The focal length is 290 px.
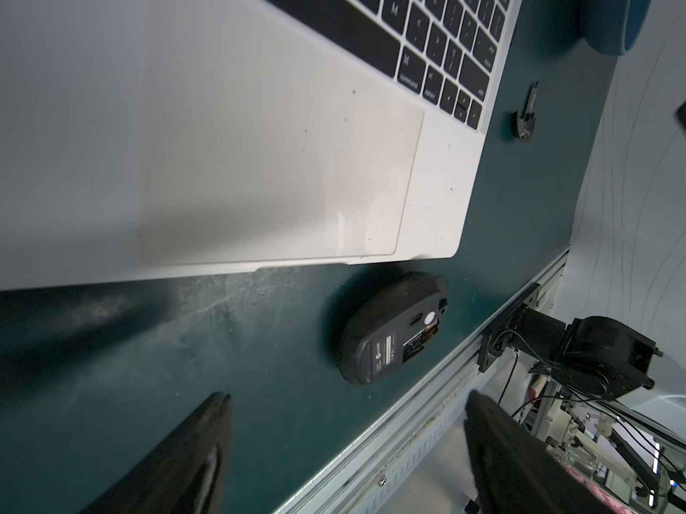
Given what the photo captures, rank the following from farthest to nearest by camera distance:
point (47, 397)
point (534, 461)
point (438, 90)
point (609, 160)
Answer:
point (609, 160) → point (438, 90) → point (47, 397) → point (534, 461)

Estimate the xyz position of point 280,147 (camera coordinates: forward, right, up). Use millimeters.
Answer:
(119, -26, 43)

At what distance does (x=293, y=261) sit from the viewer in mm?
143

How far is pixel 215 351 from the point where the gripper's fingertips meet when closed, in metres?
0.070

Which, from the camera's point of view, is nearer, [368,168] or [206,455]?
[206,455]

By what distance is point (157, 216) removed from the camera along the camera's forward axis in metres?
0.099

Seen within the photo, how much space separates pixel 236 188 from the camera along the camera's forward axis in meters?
0.113

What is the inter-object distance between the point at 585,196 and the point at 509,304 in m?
0.352

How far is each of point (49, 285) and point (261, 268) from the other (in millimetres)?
68

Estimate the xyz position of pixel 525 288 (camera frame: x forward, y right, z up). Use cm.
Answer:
(46.9, 30.2, -4.9)

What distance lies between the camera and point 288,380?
169 millimetres

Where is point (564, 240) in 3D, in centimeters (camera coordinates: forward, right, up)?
(56.1, 44.1, 3.0)

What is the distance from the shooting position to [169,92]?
0.091 metres

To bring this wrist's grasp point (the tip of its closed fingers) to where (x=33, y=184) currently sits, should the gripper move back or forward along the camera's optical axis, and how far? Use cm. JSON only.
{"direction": "back", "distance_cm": 1.8}

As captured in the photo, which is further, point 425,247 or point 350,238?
point 425,247

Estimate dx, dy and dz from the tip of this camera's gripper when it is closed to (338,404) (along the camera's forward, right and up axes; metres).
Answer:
(0.114, -0.006, -0.051)

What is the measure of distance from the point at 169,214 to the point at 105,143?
2.5cm

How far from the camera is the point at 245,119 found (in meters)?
0.107

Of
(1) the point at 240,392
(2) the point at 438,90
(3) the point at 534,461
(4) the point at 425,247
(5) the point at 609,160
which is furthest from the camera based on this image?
(5) the point at 609,160

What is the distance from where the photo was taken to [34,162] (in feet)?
0.254

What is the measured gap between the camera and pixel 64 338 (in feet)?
0.314

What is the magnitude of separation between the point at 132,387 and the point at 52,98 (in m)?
0.094

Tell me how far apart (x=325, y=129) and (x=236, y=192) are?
0.157 ft

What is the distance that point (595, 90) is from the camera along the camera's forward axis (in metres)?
0.418

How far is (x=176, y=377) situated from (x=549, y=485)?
0.131 meters

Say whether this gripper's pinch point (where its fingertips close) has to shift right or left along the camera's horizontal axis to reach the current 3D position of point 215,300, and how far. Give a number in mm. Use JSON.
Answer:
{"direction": "left", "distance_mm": 57}

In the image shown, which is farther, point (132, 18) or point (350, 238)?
point (350, 238)
